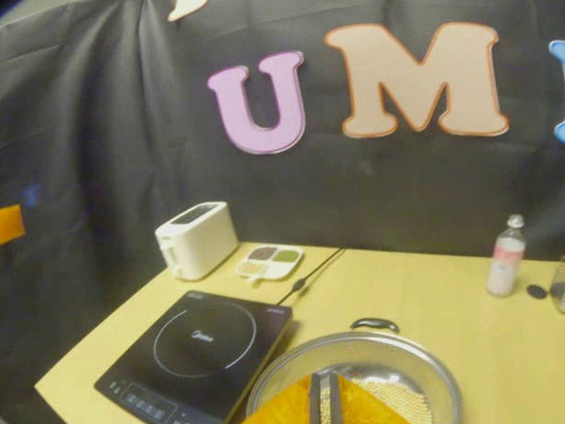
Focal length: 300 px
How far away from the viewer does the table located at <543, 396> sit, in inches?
8.4 inches
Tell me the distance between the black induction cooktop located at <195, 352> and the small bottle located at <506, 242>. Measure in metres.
0.618 metres
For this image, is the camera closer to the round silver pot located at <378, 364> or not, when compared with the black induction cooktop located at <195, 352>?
yes
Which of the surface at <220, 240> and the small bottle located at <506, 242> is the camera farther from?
the surface at <220, 240>
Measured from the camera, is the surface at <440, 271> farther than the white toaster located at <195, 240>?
no
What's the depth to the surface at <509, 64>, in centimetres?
40.7 centimetres
